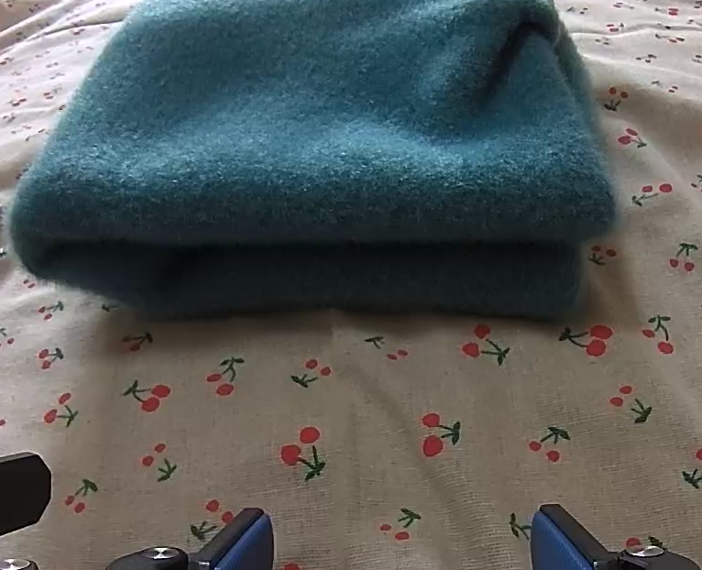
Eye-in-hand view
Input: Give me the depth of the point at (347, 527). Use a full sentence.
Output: Seen from the camera, the point at (347, 527) lies at a depth of 18.3cm.
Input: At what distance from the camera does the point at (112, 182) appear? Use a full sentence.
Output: In this image, the depth of the point at (112, 182) is roughly 21.8cm.
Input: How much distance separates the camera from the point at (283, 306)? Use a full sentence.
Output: The camera sees the point at (283, 306) at a depth of 24.5cm.
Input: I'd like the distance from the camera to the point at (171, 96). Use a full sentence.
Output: The camera sees the point at (171, 96) at a depth of 25.5cm.
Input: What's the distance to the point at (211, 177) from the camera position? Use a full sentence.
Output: As far as I can tell, the point at (211, 177) is 21.5cm from the camera.
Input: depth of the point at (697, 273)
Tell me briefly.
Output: The point at (697, 273) appears at a camera distance of 23.6cm.
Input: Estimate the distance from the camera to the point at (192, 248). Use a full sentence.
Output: The camera sees the point at (192, 248) at a depth of 23.8cm.
